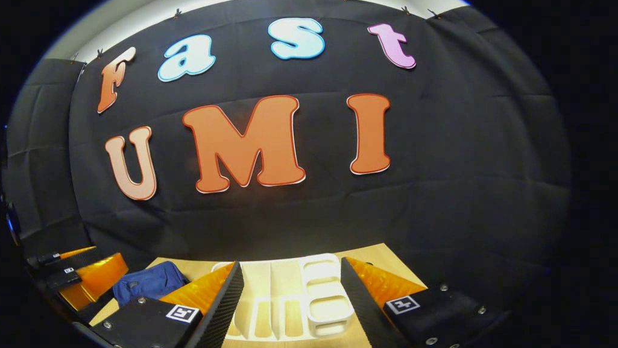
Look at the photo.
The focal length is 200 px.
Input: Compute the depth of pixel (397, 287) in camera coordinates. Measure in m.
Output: 0.08 m
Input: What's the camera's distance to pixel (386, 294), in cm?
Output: 8 cm
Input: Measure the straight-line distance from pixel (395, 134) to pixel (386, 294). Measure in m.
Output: 0.60 m
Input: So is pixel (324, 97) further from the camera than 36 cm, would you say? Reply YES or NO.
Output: YES
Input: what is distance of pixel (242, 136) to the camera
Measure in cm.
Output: 50 cm
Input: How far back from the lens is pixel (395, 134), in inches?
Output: 23 in
